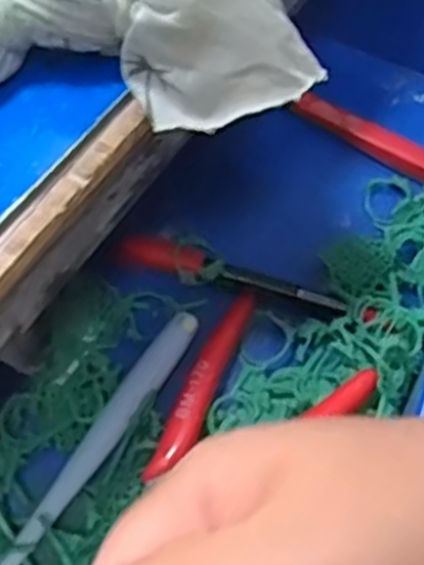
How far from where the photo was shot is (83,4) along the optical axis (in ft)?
0.75

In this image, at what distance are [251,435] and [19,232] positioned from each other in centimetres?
9.2

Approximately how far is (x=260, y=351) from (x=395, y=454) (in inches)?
7.20

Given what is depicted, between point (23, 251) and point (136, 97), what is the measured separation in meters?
0.06

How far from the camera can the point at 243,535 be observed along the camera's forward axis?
179 millimetres

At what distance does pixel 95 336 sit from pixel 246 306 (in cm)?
6.9

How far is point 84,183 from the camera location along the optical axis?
0.25m

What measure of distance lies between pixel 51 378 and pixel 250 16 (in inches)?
7.25

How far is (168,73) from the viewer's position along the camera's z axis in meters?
0.25

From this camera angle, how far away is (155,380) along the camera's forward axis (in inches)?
13.76

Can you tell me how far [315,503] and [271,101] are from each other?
5.06 inches

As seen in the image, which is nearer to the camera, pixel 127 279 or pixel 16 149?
pixel 16 149

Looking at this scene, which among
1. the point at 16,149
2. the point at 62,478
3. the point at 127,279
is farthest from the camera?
the point at 127,279

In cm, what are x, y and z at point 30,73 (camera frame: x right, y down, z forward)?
(-5.9, -6.9, 25.9)

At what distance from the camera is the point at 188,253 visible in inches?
14.99

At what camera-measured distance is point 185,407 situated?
348 mm

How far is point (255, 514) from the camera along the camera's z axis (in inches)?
7.14

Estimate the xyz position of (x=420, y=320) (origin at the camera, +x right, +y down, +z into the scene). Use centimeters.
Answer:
(9.3, 1.7, 36.1)

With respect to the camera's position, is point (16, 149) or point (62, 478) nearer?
point (16, 149)

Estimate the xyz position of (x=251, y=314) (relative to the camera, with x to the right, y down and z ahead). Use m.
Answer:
(0.018, 0.014, 0.370)

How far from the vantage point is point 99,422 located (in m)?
0.34

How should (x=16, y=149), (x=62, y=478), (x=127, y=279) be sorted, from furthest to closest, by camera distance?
(x=127, y=279) → (x=62, y=478) → (x=16, y=149)
